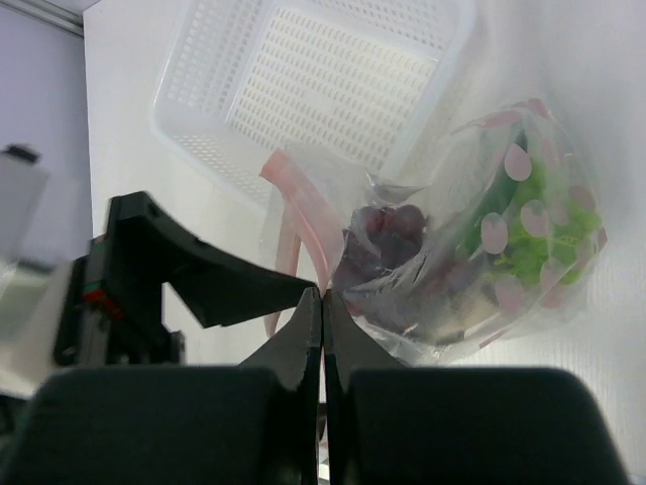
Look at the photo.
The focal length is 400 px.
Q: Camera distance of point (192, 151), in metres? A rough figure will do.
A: Roughly 0.48 metres.
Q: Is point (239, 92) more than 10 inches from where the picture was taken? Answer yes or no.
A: Yes
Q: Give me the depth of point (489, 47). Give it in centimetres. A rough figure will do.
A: About 40 centimetres from the camera.
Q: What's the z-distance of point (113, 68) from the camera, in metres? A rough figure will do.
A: The depth is 0.71 metres.
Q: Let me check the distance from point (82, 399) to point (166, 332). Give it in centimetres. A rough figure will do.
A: I get 17 centimetres.
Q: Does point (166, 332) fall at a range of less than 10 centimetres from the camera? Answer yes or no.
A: No
